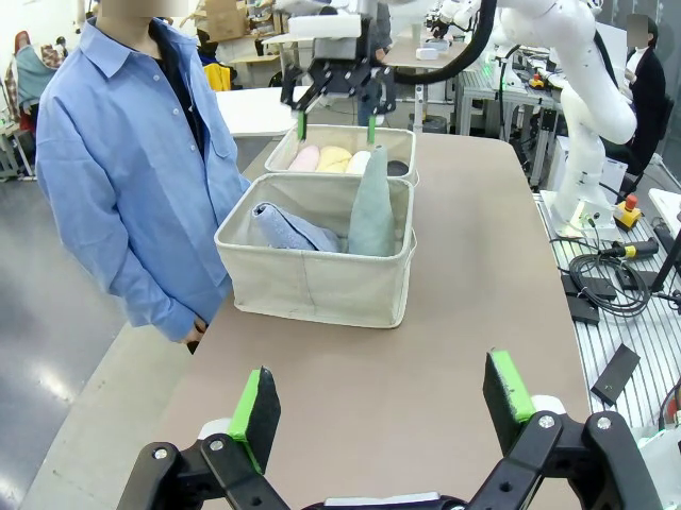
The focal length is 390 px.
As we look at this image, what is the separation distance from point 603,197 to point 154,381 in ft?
6.06

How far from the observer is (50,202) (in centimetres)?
53.2

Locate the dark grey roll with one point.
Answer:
[396, 166]

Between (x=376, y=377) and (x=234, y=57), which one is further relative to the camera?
(x=234, y=57)

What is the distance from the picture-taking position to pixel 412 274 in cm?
67.4

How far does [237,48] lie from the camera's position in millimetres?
4065

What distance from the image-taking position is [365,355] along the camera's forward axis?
549mm

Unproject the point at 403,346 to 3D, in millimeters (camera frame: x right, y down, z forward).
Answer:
(95, 129, 556)

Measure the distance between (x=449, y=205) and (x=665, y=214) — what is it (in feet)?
2.50

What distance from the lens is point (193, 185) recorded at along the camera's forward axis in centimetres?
71.7

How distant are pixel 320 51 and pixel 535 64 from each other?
296.1 cm

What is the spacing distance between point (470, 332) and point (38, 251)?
3.13 metres

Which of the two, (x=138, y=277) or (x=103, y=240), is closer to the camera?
(x=103, y=240)

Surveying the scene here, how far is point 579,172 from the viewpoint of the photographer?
885mm

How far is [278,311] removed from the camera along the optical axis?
1.991ft

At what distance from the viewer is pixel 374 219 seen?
1.944 ft

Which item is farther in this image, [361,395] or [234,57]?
[234,57]

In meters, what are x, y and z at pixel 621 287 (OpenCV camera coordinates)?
(0.717, 0.069, 0.793)
